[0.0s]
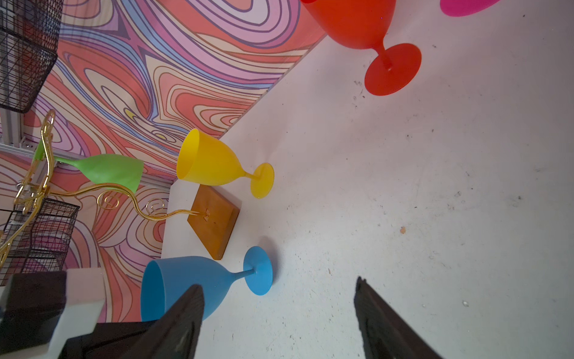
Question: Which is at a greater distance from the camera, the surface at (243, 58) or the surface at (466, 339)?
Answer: The surface at (243, 58).

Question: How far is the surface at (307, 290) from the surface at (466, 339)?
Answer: 175mm.

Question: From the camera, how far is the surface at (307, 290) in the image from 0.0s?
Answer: 307mm.

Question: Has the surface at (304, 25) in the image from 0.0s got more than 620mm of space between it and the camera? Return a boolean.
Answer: False

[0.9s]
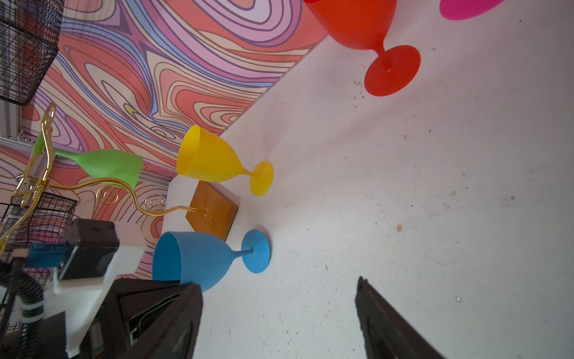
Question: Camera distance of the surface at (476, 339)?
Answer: 191mm.

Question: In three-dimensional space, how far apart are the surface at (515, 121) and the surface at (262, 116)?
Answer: 427mm.

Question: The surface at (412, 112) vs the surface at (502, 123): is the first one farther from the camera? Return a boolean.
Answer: True

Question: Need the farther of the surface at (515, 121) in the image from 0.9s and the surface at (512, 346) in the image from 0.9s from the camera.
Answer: The surface at (515, 121) in the image from 0.9s.

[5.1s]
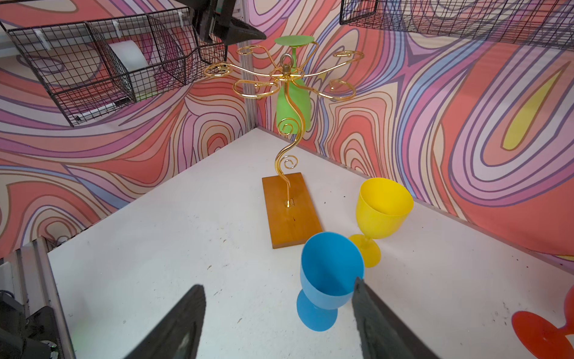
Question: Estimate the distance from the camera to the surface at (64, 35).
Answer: 367mm.

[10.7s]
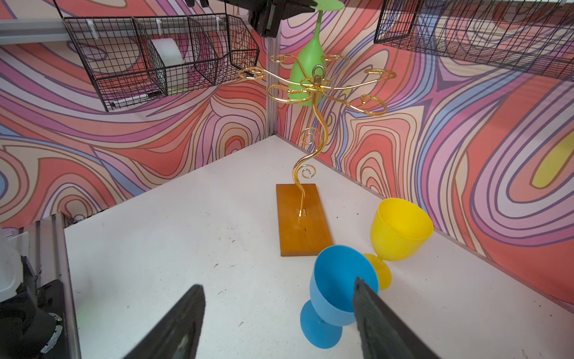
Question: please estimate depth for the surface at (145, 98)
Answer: 424mm.

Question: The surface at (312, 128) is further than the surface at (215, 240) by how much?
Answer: 288mm.

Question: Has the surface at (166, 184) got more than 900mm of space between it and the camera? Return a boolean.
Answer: False

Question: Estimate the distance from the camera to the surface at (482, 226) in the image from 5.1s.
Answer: 537mm.

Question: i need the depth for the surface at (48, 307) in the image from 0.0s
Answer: 108mm.

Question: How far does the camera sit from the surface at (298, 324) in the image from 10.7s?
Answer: 368mm.

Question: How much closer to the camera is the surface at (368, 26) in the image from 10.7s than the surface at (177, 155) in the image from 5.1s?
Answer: 156mm.

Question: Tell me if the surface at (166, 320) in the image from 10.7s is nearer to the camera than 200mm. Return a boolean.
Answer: True

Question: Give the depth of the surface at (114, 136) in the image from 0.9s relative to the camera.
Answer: 651mm.

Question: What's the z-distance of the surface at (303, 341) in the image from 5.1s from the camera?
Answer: 348mm.

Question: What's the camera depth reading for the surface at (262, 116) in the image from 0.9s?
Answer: 512mm.

